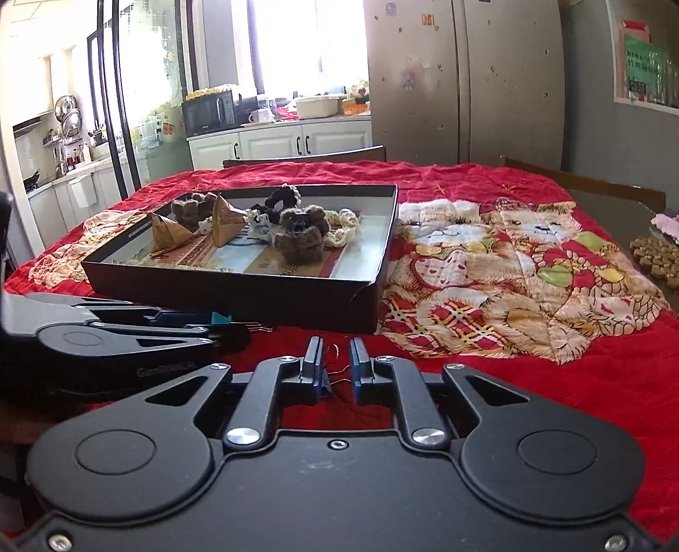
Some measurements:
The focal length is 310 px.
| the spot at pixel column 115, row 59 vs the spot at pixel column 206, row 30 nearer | spot at pixel column 115, row 59 |
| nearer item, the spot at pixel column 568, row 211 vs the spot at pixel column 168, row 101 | spot at pixel column 568, row 211 |
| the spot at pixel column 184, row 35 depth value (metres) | 1.76 |
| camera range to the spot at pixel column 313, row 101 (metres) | 1.74 |
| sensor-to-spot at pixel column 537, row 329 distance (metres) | 0.19 |
